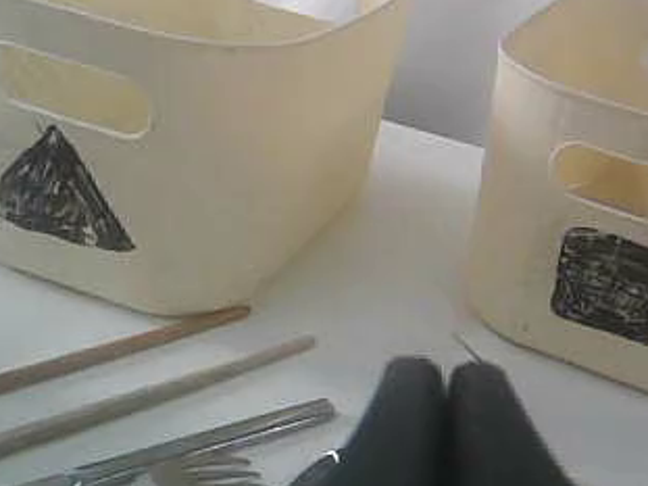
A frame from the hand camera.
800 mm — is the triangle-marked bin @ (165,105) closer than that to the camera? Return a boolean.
true
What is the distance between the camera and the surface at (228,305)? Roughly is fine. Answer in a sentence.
From the lens, the surface at (228,305) is about 550 mm away.
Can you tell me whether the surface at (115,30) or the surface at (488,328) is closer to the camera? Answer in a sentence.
Checking the surface at (115,30) against the surface at (488,328), the one with less depth is the surface at (115,30).
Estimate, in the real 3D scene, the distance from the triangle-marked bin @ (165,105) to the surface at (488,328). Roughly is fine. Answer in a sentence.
The distance of the triangle-marked bin @ (165,105) from the surface at (488,328) is about 221 mm.
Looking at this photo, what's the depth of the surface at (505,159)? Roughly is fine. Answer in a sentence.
The distance between the lens and the surface at (505,159) is 510 mm.
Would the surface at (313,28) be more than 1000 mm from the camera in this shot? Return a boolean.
false
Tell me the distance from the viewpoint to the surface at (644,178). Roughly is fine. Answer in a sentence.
The estimated depth of the surface at (644,178) from the camera is 515 mm.
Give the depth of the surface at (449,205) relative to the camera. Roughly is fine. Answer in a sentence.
The surface at (449,205) appears at a camera distance of 703 mm.
